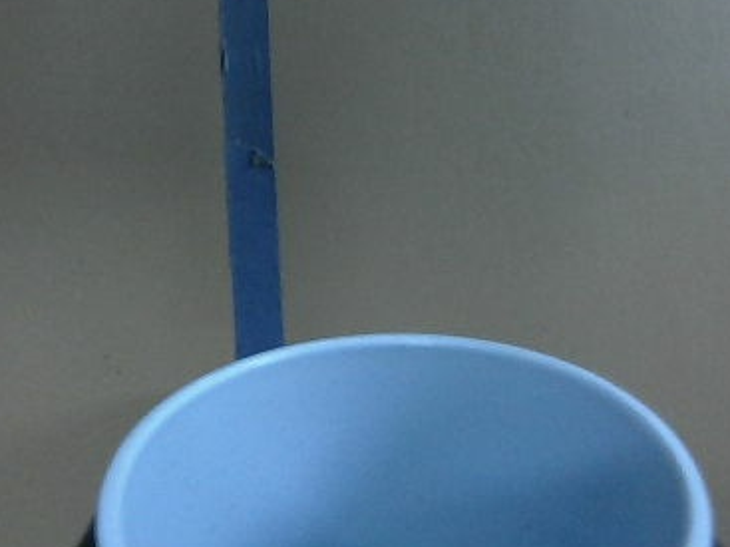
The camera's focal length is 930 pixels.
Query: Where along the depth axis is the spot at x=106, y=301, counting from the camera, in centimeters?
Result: 18.3 centimeters
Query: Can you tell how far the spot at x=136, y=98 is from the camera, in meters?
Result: 0.181 meters
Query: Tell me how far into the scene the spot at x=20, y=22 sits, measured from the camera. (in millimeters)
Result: 178 millimeters
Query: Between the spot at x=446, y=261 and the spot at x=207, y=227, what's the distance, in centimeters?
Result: 4.9 centimeters
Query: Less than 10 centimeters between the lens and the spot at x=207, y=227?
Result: no
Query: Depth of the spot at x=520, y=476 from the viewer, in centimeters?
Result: 14.8 centimeters
